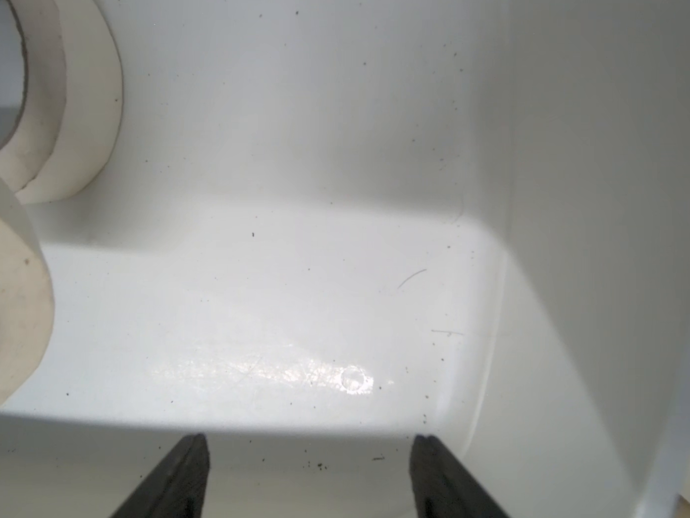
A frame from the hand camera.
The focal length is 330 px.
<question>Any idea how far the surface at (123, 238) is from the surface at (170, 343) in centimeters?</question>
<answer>Around 6.2 cm.</answer>
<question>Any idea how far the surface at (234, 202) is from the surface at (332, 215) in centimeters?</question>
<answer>Around 5.2 cm.</answer>
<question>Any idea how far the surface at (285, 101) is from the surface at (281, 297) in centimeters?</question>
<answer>Around 9.4 cm.</answer>
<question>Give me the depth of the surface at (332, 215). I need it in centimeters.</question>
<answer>Around 17.4 cm.</answer>
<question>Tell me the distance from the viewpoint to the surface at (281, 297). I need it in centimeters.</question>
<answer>Around 18.1 cm.</answer>
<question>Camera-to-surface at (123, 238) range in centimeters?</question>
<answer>Around 17.6 cm.</answer>
